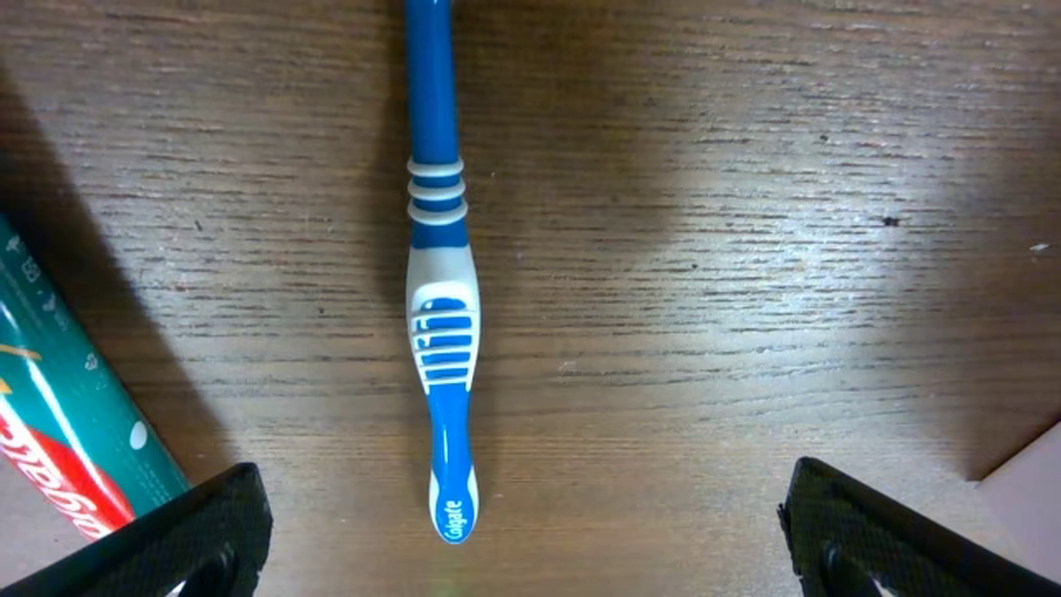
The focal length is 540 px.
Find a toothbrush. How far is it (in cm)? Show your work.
Location: (440, 279)
Opposite edges: (408, 271), (474, 271)
Size in pixels = 474 - 408 = 66 px
Physical size ≈ 1.1 cm
Depth = focal length * physical size / size in pixels = 540 * 1.1 / 66 = 9.0 cm
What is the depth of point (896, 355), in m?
0.130
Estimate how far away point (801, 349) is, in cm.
12.5
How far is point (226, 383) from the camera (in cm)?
12.0
